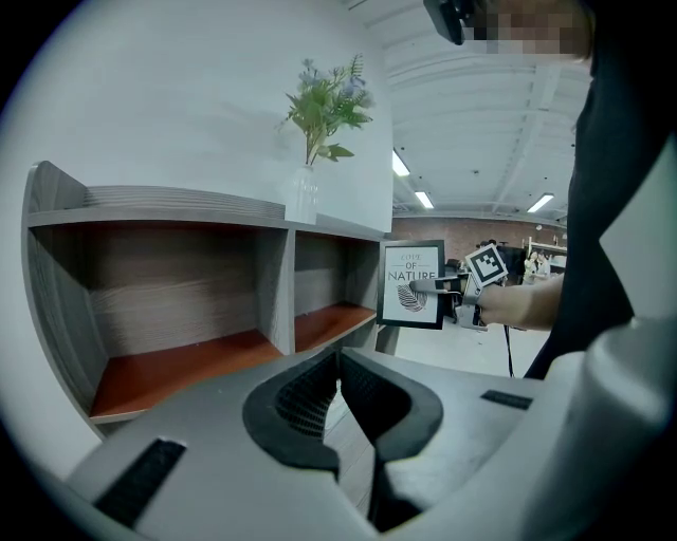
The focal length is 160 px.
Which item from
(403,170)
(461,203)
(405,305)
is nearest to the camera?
(405,305)

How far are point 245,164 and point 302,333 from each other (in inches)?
14.91

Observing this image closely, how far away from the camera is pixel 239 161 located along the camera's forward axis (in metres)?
0.25

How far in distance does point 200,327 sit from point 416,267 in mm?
465

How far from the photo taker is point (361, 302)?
0.52 metres

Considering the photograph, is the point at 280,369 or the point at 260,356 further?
the point at 260,356

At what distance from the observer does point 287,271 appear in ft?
0.74

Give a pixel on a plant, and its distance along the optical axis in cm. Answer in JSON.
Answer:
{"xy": [305, 181], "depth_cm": 29.8}

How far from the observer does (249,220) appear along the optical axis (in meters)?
0.17

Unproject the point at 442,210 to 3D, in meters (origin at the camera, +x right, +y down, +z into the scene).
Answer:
(3.779, -2.189, 5.175)

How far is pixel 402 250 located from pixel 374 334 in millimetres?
301

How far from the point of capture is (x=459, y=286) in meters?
0.27

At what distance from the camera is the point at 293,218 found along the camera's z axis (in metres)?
0.31

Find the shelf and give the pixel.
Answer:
[212,207]

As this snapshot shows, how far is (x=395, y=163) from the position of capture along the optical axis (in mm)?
2221

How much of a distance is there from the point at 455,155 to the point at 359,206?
345.7 cm

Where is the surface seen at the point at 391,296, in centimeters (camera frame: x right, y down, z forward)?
(12.1, 6.4, 36.7)

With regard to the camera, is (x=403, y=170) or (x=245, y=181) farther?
(x=403, y=170)

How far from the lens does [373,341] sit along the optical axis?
1.692 ft
